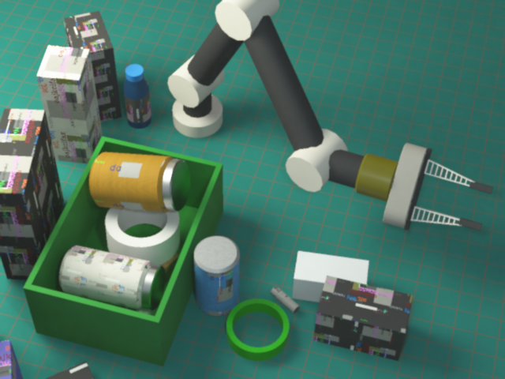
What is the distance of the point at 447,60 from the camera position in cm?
185.9

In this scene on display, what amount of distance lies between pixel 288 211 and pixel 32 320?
45.0cm

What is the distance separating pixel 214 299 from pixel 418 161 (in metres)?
0.361

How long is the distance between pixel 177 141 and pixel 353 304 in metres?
0.479

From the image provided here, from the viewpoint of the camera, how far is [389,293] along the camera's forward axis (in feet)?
4.681

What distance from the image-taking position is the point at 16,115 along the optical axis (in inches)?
57.26

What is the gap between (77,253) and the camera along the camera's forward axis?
1443mm

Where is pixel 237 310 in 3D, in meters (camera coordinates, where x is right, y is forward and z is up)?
(-0.022, 1.469, -0.181)

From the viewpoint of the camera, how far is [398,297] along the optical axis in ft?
4.667

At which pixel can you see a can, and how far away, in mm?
[217, 275], 1402 mm

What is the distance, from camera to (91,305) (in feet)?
4.456

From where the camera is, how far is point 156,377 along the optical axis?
1.423 m

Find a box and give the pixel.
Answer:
(101,58)

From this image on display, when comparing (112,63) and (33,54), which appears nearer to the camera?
(112,63)

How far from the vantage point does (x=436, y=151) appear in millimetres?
1711

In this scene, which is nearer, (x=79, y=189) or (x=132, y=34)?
(x=79, y=189)

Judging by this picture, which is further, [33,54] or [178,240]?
[33,54]

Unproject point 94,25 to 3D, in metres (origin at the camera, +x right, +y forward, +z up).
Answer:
(-0.266, 1.655, 0.276)

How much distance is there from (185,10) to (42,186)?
0.612 meters
